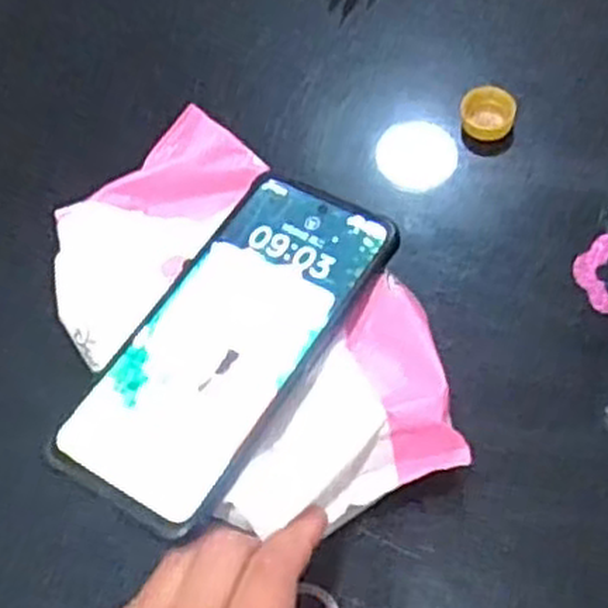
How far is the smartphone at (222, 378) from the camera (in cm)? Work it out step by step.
Edge pixels: (333, 196), (114, 504)
Physical span across the line of sight ≈ 16.3 cm
Span in the image = sqrt((333 - 114)^2 + (504 - 196)^2) = 378 px
Focal length ≈ 860 px
Distance from the camera = focal length * physical span / span in the image = 860 * 16.3 / 378 = 37.1 cm
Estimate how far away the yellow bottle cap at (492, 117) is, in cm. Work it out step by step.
Edge pixels: (488, 85), (488, 143)
Physical span across the line of sight ≈ 3.3 cm
Span in the image = 143 - 85 = 58 px
Distance from the camera = focal length * physical span / span in the image = 860 * 3.3 / 58 = 48.9 cm
